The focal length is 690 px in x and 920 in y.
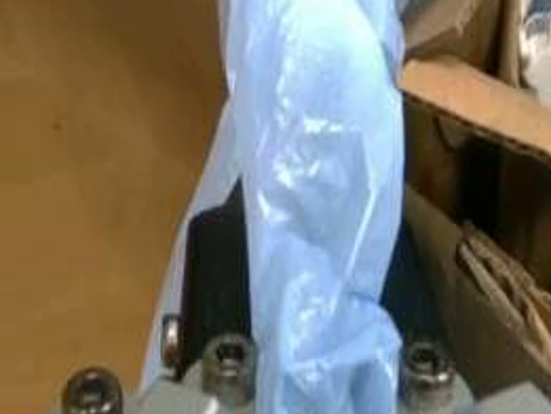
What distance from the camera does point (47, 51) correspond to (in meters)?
1.02

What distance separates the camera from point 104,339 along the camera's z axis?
35.09 inches

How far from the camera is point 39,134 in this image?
96.1cm

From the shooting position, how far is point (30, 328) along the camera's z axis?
0.85 metres

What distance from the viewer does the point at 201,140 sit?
107.8 cm

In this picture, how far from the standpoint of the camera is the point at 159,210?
1.01m

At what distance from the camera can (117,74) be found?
41.92 inches

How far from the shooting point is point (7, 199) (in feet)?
2.96
